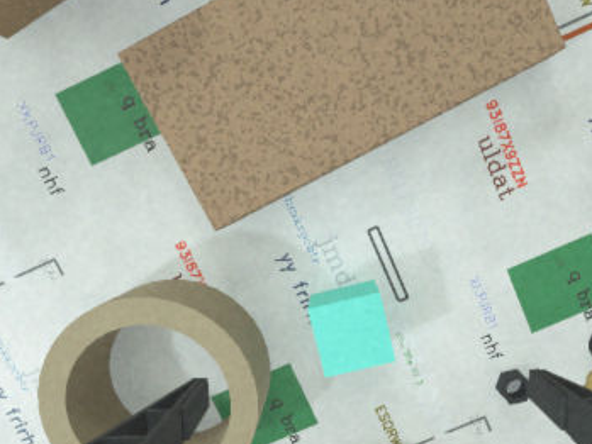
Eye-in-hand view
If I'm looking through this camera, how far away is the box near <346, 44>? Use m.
0.249 metres
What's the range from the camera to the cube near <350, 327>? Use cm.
24.3 centimetres
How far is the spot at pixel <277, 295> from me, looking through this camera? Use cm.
28.0 centimetres
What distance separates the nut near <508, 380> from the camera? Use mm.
265 millimetres
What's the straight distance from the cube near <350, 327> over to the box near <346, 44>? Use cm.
13.1 centimetres
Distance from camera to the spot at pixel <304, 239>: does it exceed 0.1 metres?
Yes
